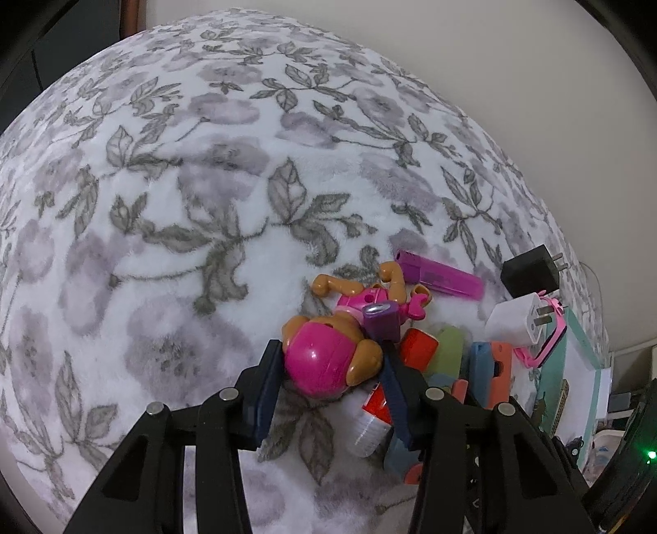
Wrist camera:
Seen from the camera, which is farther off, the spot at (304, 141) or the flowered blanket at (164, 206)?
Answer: The spot at (304, 141).
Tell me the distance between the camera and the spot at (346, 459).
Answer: Around 11.7 centimeters.
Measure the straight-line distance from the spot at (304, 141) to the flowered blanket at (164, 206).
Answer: Around 11.4 centimeters.
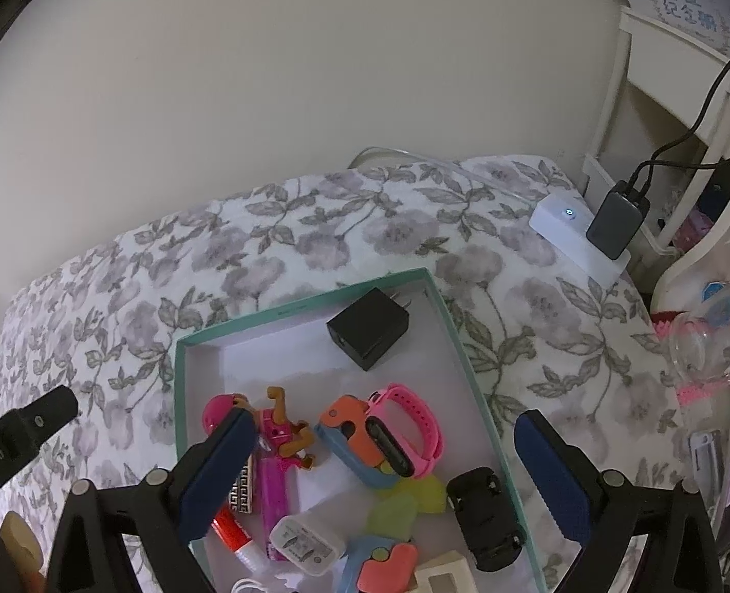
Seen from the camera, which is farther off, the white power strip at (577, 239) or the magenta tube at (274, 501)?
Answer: The white power strip.
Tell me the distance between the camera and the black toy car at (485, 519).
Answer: Around 15.2 centimeters.
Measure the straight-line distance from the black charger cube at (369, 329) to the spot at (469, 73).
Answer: Around 34.6 centimeters.
